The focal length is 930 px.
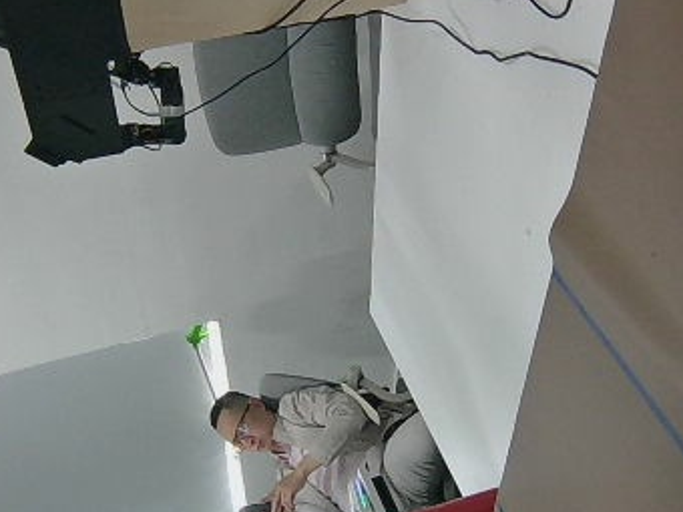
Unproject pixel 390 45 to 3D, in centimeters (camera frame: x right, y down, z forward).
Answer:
(7.5, -32.1, 143.7)

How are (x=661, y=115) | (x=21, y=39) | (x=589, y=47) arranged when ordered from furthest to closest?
1. (x=21, y=39)
2. (x=589, y=47)
3. (x=661, y=115)

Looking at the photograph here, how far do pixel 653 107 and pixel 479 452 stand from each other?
90.9 cm

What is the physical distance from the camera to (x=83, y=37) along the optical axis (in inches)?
48.10

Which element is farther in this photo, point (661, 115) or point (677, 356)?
point (677, 356)

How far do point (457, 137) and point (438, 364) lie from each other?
17.48 inches

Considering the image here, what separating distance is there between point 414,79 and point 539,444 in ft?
2.010

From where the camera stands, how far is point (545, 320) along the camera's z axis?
0.907m

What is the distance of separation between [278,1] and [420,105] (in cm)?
25.8

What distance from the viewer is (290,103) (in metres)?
2.548

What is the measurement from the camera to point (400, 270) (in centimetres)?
164.3

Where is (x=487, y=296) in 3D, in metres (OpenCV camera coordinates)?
(0.203, 0.056, 1.299)

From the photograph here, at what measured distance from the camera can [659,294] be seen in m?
0.712

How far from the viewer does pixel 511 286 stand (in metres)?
1.220

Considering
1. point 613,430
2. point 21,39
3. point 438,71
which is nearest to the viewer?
point 613,430

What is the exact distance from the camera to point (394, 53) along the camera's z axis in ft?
4.676

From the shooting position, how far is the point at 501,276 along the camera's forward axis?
1241 mm

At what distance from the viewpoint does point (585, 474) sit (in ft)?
2.947

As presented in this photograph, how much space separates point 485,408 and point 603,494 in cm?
53.4

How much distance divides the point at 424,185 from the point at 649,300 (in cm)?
72.8

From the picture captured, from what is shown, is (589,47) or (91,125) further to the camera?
(91,125)

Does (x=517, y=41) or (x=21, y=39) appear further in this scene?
(x=21, y=39)

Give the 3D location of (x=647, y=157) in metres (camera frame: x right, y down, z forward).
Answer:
(0.224, -0.072, 0.688)
